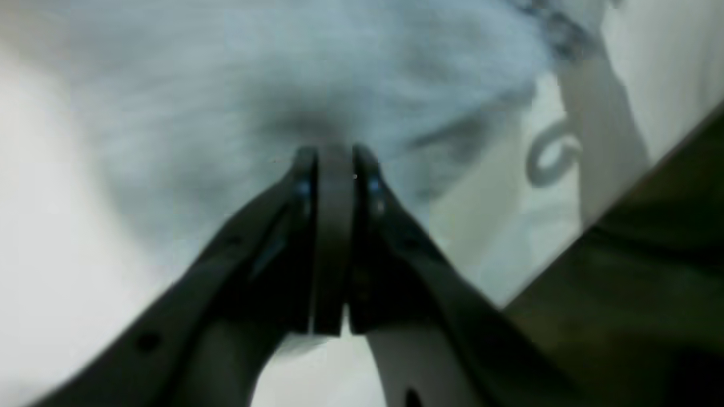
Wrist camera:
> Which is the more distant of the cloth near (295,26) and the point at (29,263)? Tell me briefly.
It's the cloth near (295,26).
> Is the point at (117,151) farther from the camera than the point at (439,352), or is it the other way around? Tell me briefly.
The point at (117,151).
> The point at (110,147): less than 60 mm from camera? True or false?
false
